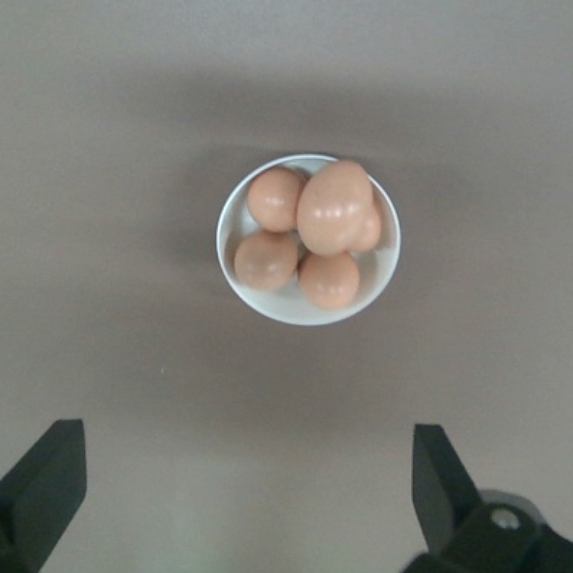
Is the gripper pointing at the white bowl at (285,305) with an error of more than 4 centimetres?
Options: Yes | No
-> No
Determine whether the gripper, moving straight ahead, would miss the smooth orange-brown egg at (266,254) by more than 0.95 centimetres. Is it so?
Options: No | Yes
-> Yes
